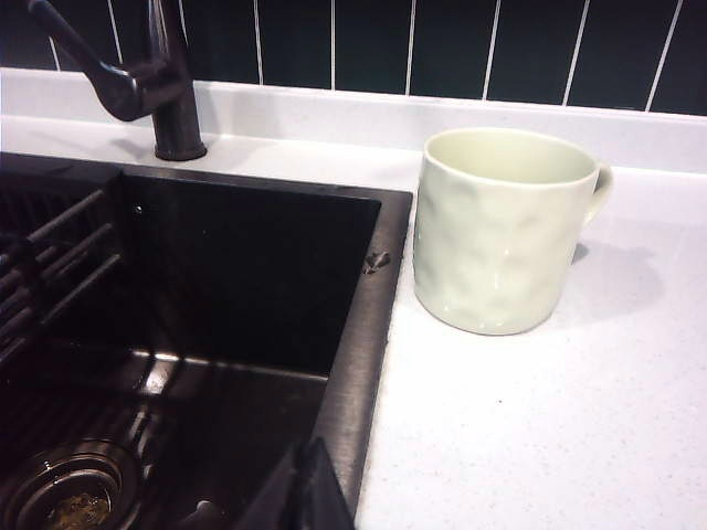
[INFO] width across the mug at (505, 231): 84 mm
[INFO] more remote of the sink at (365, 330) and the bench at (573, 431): the sink
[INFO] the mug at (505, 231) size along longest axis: 122 mm
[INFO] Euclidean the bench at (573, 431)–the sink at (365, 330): 113 mm
